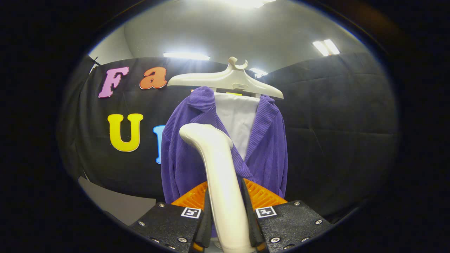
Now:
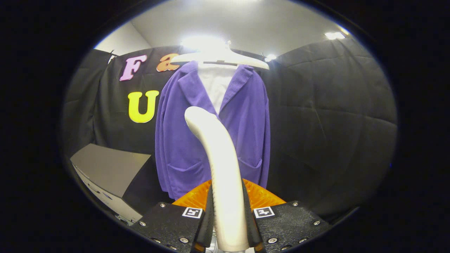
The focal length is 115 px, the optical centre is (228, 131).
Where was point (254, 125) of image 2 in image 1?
[278, 165]
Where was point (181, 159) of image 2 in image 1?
hidden
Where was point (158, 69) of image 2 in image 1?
[141, 85]
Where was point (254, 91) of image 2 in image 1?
[277, 130]
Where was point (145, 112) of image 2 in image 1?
[128, 140]
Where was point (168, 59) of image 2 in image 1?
[153, 74]
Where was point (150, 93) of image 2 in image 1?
[133, 116]
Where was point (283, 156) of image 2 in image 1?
hidden
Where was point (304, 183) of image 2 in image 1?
[308, 196]
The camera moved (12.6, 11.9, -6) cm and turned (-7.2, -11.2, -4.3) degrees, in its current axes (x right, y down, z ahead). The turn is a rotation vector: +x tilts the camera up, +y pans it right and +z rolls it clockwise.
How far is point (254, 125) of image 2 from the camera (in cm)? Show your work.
Match in image 1: (278, 165)
Lens distortion: too large to triangulate
Depth by eye ≈ 36.3 cm
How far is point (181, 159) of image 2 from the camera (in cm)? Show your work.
Match in image 1: hidden, so can't triangulate
Depth by eye ≈ 34.8 cm
